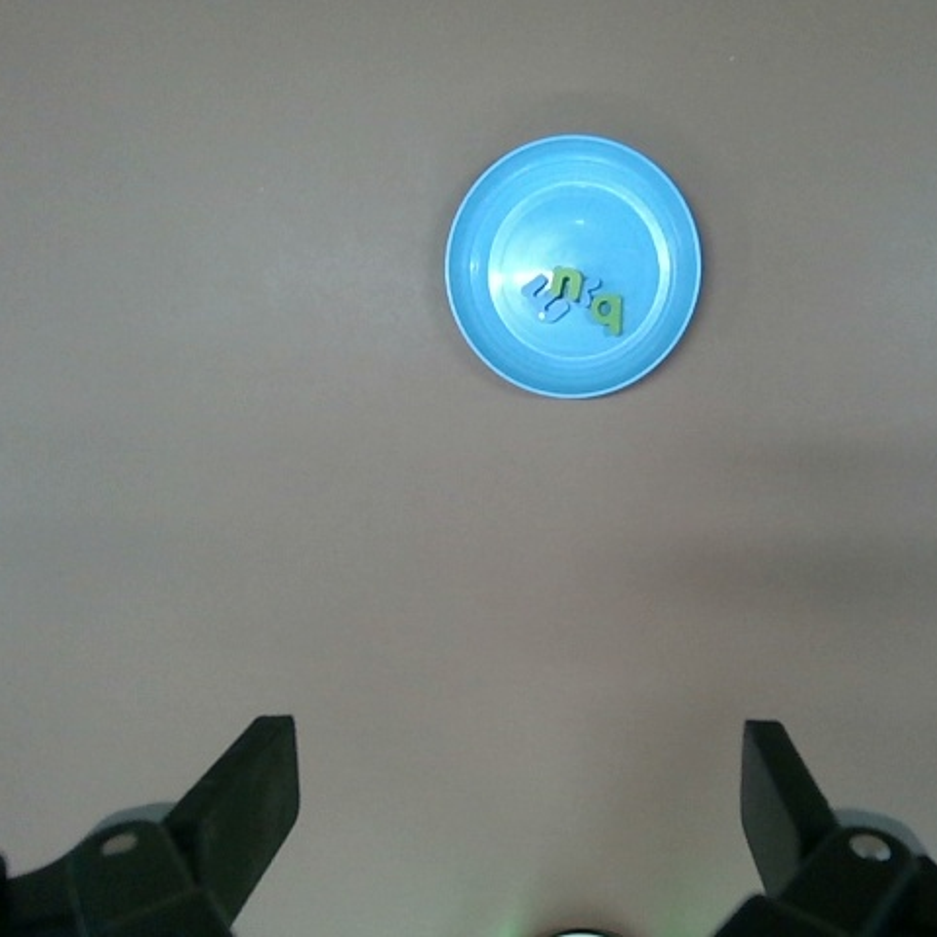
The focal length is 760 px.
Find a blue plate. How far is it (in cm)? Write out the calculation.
Pixel: (522, 211)
Edges: (573, 135), (573, 399)
Span in pixels = 399 - 135 = 264 px
True span ≈ 20.0 cm
Distance from the camera = focal length * true span / span in pixels = 760 * 20.0 / 264 = 57.6 cm
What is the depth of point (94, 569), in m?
0.675
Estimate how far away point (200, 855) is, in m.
0.114
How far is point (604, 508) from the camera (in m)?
0.639
